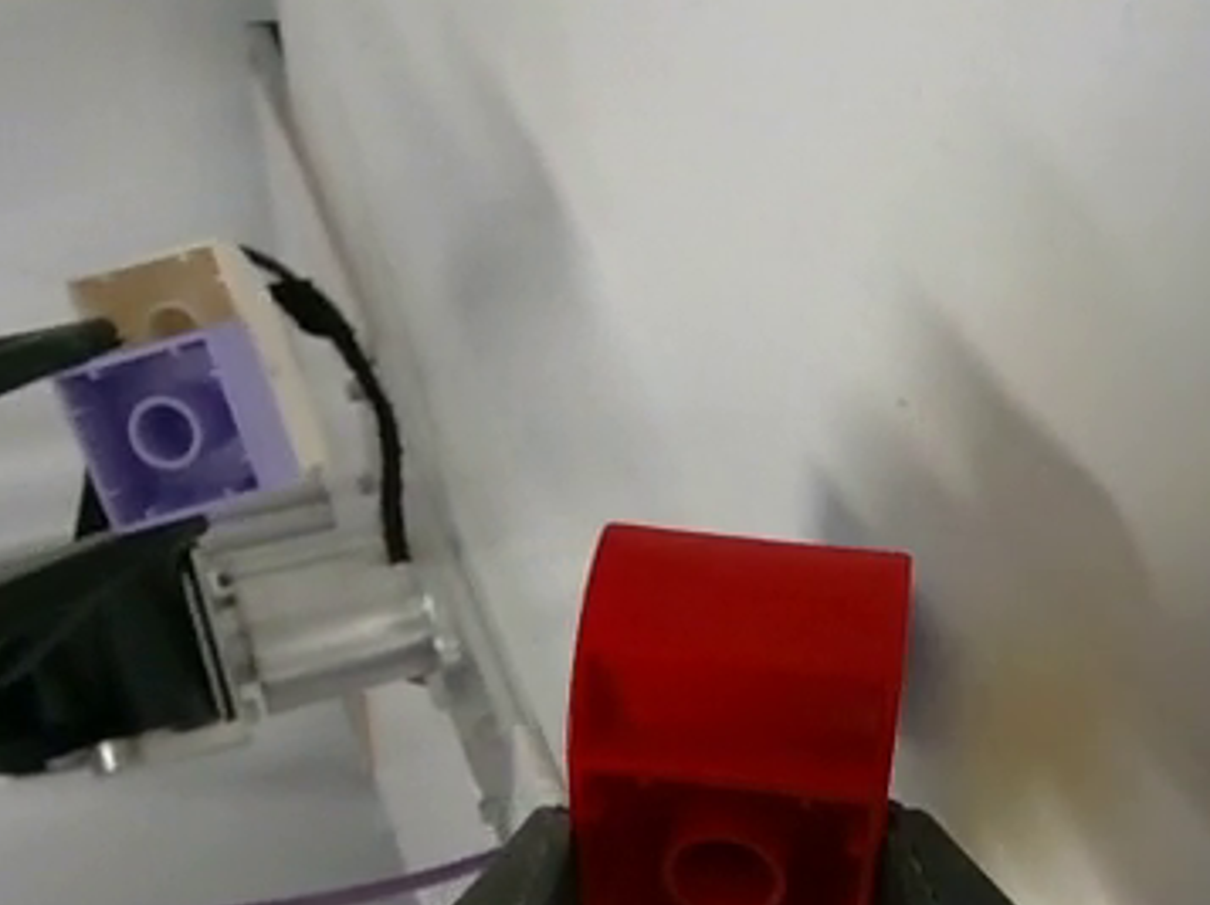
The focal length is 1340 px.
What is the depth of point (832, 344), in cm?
19.0
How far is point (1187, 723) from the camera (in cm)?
13.9
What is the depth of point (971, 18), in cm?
14.1
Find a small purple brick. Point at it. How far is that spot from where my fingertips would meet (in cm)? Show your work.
Where the fingertips would meet: pixel (731, 837), depth ≈ 14.9 cm
Small purple brick: pixel (177, 425), depth ≈ 24.8 cm
Forward = object depth - fingertip depth = 24.8 - 14.9 = 9.9 cm
Right of the fingertips ≈ -10.5 cm
Down from the fingertips ≈ -6.2 cm
Straight-line distance = √(forward² + right² + down²) = √(9.9² + (-10.5)² + (-6.2)²) = 15.7 cm
